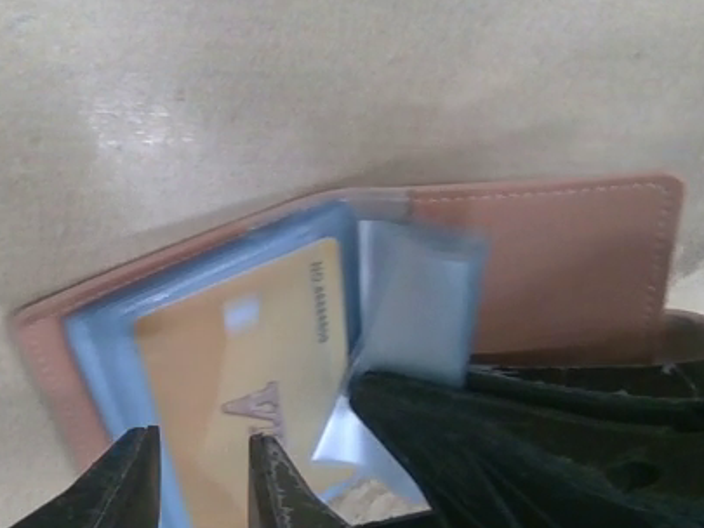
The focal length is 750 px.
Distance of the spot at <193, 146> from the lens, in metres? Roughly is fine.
0.16 meters
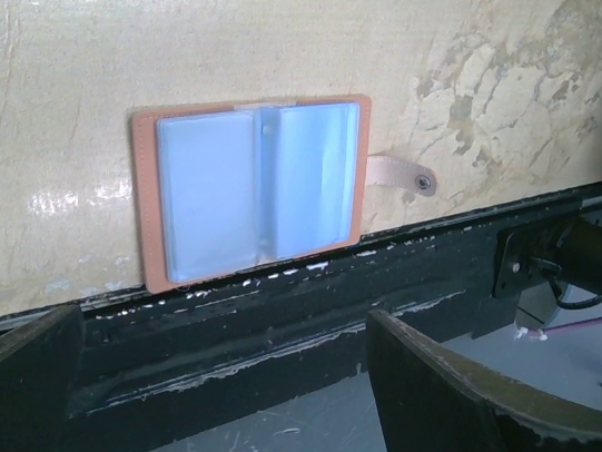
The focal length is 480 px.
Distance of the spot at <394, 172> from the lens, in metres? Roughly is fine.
0.35 meters
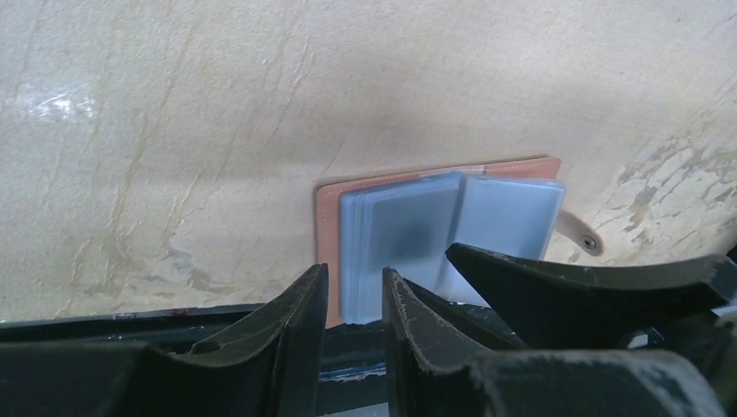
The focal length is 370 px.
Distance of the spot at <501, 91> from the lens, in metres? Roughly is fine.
0.20 meters
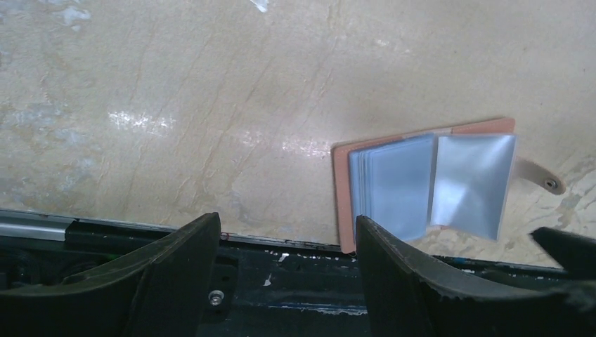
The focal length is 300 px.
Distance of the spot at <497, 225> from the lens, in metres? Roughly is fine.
0.26 meters
